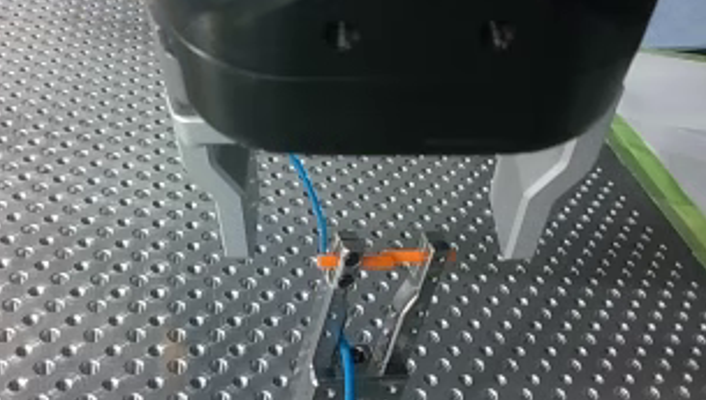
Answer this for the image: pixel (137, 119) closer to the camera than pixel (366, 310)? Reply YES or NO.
NO.
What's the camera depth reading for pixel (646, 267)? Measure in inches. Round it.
20
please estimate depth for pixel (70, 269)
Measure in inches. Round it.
15
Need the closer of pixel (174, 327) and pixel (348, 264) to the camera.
pixel (348, 264)
